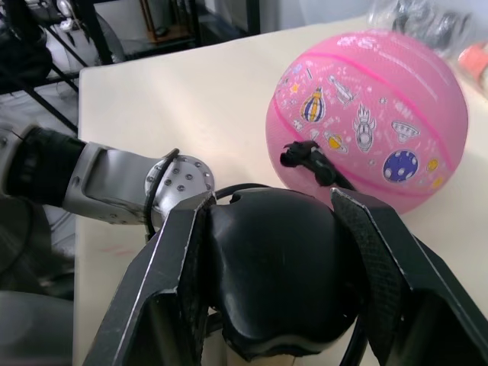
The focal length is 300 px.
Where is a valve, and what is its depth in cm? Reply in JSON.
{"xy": [301, 157], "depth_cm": 20.5}
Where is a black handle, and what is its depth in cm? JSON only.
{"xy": [279, 274], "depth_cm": 6.7}
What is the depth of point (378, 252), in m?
0.066
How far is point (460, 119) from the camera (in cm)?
22.6
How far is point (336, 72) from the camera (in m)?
0.220
